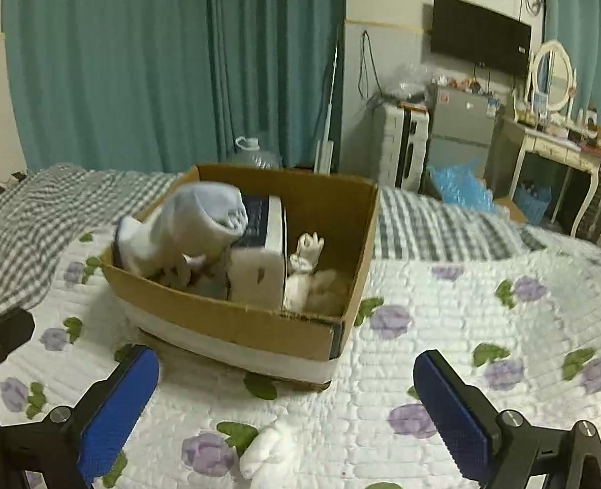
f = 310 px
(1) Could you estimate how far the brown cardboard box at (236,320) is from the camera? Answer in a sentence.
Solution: Along the camera's viewing axis, the brown cardboard box at (236,320) is 21.1cm out.
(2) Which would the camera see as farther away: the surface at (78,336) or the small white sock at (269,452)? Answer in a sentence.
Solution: Comparing how far the surface at (78,336) and the small white sock at (269,452) are from the camera, the farther is the surface at (78,336).
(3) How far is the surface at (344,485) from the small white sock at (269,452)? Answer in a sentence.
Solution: The surface at (344,485) and the small white sock at (269,452) are 6.8cm apart.
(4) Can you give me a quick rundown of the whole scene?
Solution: It's a bedroom, with an open cardboard box of soft white and grey items sitting on a floral quilted bedspread. Two gripper fingers come in at the lower edge, and a small white item lies on the quilt between them. Behind are teal curtains, a suitcase, a small fridge, a wall-mounted TV and a white dressing table with a mirror.
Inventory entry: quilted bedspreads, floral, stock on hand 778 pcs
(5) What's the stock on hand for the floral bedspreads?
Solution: 778 pcs
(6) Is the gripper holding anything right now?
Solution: No, nothing between the fingers is gripped
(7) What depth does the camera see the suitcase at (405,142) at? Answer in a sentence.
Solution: The estimated depth of the suitcase at (405,142) from the camera is 162.9cm.
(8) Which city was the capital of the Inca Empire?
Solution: Cusco was the capital of the Inca Empire.
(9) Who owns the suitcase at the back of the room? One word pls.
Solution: Unknown
